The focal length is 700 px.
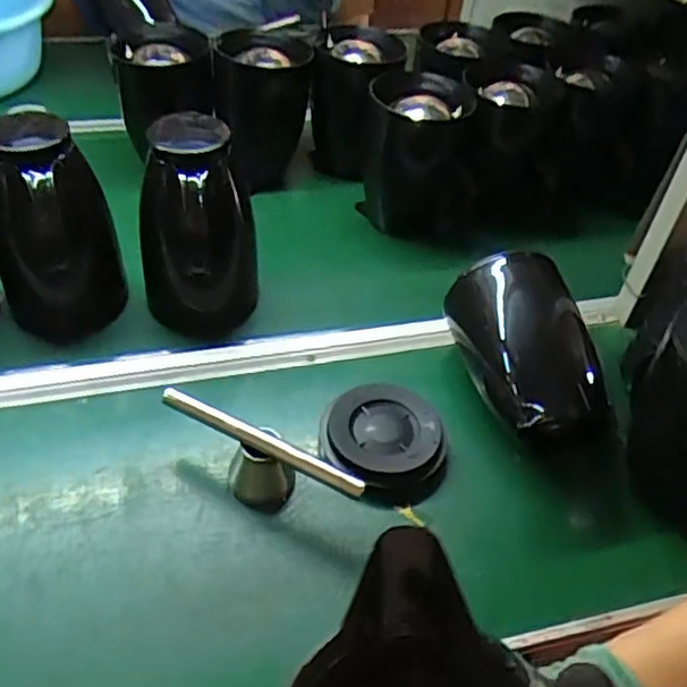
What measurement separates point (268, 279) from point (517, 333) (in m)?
0.30

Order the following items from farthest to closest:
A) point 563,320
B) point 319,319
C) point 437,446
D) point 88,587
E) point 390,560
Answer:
point 319,319
point 563,320
point 437,446
point 88,587
point 390,560

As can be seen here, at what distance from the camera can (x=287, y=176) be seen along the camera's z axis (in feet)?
3.35

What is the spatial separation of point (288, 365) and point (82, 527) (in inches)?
10.62

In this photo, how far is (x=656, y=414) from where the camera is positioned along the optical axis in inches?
24.27

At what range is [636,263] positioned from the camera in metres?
0.81

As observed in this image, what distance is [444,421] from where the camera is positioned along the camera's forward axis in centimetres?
69.7

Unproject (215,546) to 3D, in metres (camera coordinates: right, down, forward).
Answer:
(-0.108, 0.172, 0.592)

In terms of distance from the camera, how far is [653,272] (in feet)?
2.62

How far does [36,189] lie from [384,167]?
39.8cm

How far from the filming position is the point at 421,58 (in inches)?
37.83

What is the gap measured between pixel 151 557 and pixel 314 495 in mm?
153

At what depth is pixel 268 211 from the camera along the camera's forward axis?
0.98 meters

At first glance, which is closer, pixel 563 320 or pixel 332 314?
pixel 563 320

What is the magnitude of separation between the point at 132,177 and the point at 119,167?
0.02 m

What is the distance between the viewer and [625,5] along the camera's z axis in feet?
3.73

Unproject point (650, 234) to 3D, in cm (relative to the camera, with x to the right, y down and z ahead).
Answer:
(34.4, -12.3, 78.5)

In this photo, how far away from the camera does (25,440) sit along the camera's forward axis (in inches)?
26.85

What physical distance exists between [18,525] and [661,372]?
570 mm

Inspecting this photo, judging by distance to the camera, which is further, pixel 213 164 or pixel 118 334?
pixel 118 334

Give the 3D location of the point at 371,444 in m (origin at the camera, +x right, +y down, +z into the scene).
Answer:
(0.026, 0.096, 0.662)

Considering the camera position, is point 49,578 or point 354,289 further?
point 354,289

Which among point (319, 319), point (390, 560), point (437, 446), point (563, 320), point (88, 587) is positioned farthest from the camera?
point (319, 319)
